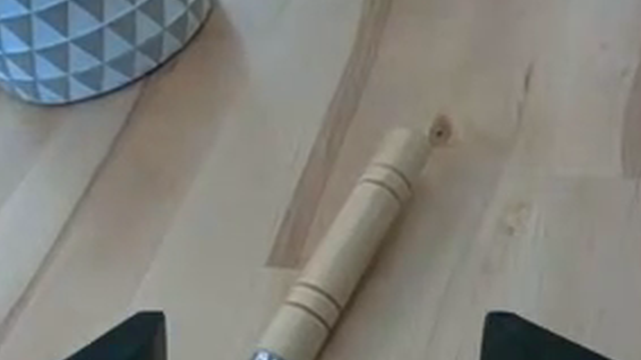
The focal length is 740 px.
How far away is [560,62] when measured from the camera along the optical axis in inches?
11.30

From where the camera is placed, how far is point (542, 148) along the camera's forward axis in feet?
0.849

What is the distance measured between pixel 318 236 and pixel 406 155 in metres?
0.041

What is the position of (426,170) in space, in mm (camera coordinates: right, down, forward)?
(37, -3, 264)

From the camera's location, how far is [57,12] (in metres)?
0.317

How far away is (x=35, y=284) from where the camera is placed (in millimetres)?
270

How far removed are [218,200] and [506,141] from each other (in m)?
0.107

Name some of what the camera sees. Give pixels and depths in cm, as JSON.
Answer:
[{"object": "wooden-handled rake", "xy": [300, 333], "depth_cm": 21.1}]

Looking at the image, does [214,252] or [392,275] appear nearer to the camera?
[392,275]

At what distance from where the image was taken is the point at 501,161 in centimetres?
25.8

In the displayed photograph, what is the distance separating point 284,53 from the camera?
339 millimetres

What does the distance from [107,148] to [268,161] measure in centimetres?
8.2

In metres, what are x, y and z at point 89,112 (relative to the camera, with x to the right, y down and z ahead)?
(-0.110, -0.032, 0.344)

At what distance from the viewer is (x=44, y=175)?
317 mm

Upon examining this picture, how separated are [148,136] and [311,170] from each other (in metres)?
0.084

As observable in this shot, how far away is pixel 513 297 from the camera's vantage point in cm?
21.9

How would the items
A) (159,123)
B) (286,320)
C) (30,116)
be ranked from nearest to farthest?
(286,320), (159,123), (30,116)

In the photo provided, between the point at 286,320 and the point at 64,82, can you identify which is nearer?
the point at 286,320
